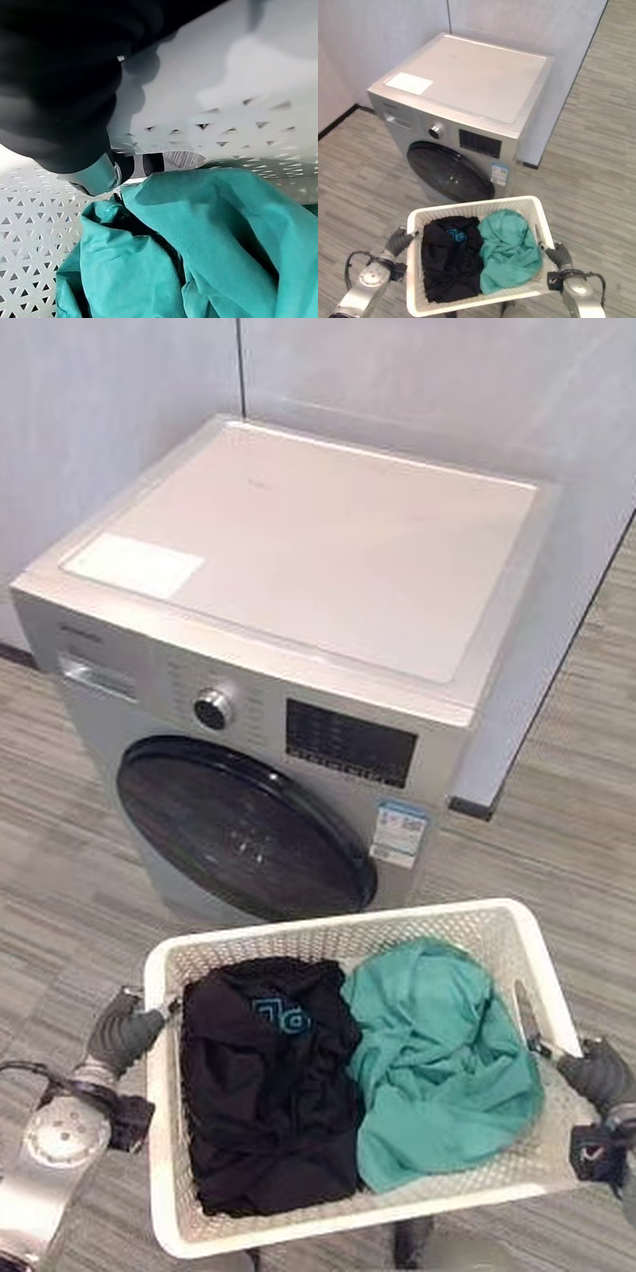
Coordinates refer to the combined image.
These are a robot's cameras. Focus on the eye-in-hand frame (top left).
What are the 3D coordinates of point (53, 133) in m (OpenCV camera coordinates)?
(-0.029, -0.007, 0.061)

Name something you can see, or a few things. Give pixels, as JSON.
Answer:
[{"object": "teal cloth", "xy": [229, 254]}]

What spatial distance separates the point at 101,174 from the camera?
0.304 ft

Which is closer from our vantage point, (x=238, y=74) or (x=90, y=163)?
(x=238, y=74)

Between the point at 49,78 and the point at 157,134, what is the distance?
0.168 feet

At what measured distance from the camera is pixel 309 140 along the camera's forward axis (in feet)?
0.331

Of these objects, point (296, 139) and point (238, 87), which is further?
point (296, 139)

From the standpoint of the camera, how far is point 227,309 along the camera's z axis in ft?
0.400

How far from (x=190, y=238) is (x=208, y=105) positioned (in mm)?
80

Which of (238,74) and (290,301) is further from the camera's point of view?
(290,301)

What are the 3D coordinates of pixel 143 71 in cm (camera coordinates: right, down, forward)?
(-0.5, -2.7, 6.9)

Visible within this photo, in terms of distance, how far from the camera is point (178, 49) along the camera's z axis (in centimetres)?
6.0

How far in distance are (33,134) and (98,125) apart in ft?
0.062

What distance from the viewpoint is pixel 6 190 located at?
7.13 inches

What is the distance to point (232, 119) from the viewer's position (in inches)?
3.21

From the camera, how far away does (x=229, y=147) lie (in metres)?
0.110

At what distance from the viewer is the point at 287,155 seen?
0.121m
